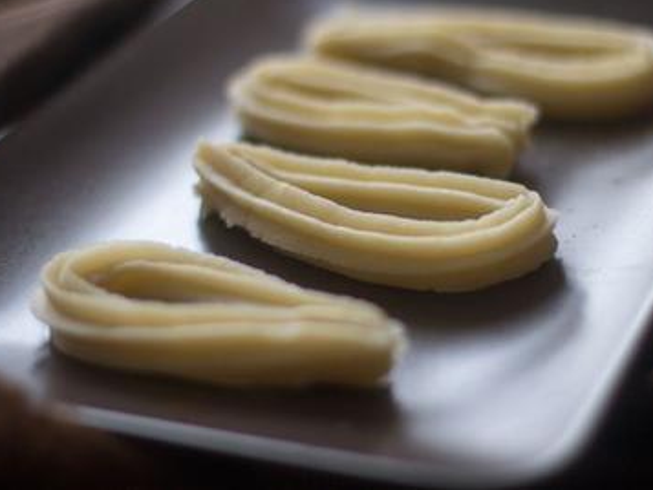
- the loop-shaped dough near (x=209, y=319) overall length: 3.1 inches
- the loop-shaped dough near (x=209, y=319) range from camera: 20.8 inches
